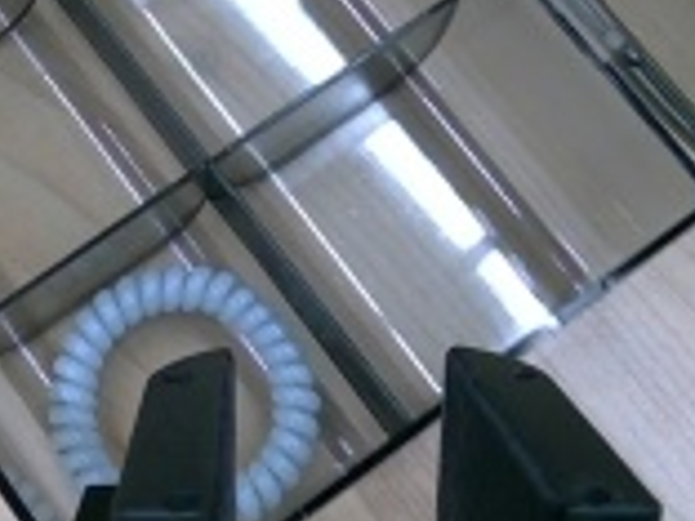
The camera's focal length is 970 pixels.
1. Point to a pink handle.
I can't spot any pink handle.
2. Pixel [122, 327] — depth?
I'd say 19.3 centimetres.
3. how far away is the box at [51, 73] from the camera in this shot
The camera is 20.6 centimetres from the box at [51, 73].
